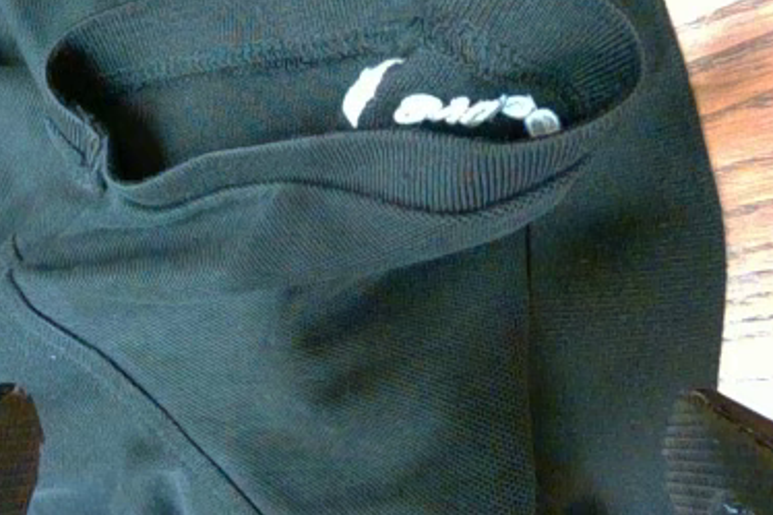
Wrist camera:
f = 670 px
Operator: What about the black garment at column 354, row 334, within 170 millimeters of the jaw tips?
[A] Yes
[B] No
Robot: A
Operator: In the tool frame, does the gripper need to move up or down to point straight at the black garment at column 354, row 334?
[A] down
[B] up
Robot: A
